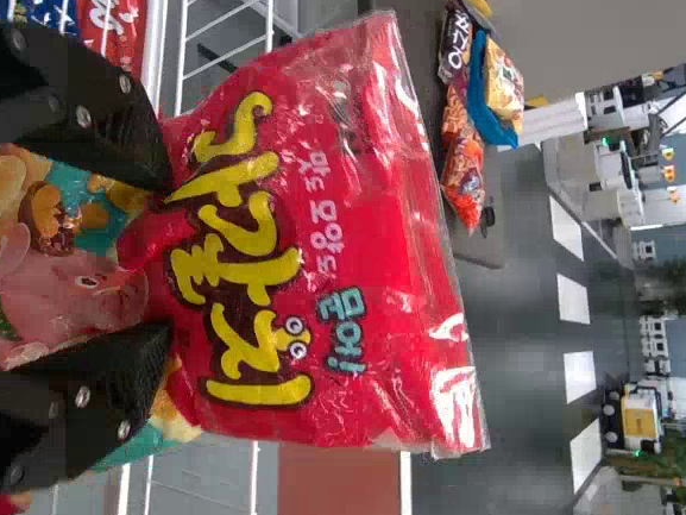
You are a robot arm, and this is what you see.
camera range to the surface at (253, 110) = 158 mm
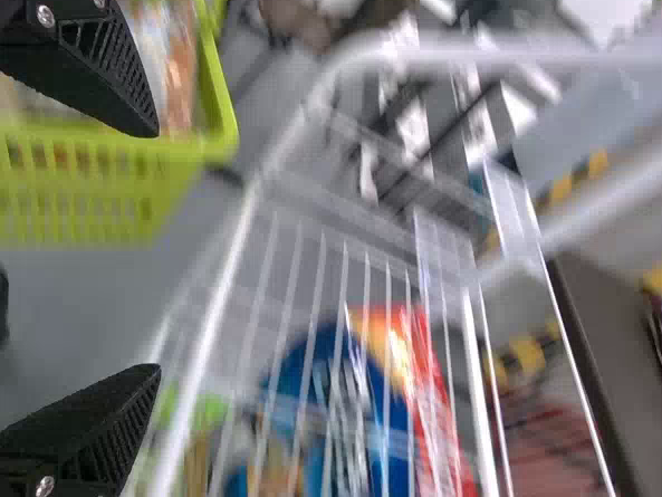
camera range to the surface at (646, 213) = 1412 mm
